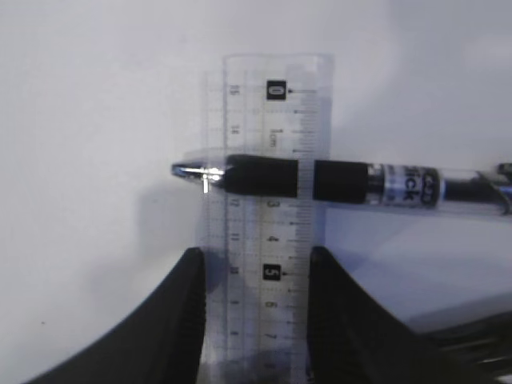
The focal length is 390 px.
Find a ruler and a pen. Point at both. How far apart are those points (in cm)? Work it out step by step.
Ruler: at (267, 107), depth: about 10.9 cm
Pen: at (340, 182), depth: about 10.5 cm
Difference across the image: about 2.8 cm
Depth difference = 10.9 - 10.5 = 0.4 cm
Total distance = sqrt(difference across the image^2 + depth difference^2) = sqrt(2.8^2 + 0.4^2) = 2.8 cm
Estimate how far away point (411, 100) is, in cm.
10.9
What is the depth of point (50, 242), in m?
0.127
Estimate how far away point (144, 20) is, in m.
0.110
